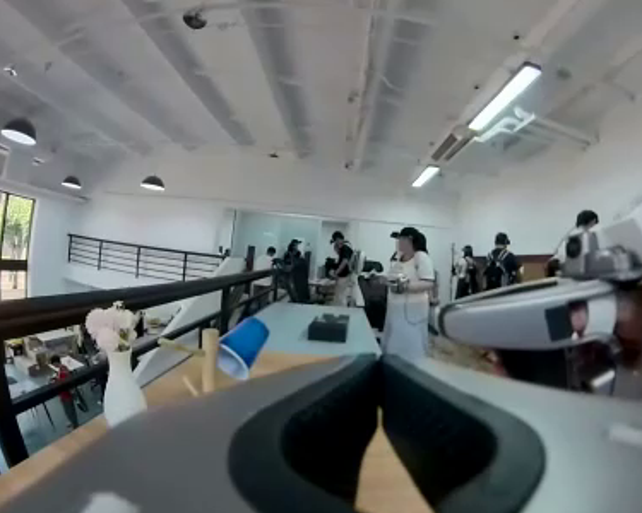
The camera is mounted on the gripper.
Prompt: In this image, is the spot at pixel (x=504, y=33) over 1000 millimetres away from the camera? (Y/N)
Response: Y

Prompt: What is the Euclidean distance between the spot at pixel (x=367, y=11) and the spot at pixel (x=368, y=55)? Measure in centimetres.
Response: About 89.1 centimetres

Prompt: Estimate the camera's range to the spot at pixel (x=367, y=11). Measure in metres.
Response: About 1.472 metres

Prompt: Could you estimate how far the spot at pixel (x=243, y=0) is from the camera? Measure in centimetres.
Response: About 186.8 centimetres

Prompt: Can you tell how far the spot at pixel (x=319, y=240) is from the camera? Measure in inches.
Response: About 238.2 inches

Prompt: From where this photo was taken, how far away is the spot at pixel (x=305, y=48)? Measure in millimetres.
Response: About 2618 millimetres

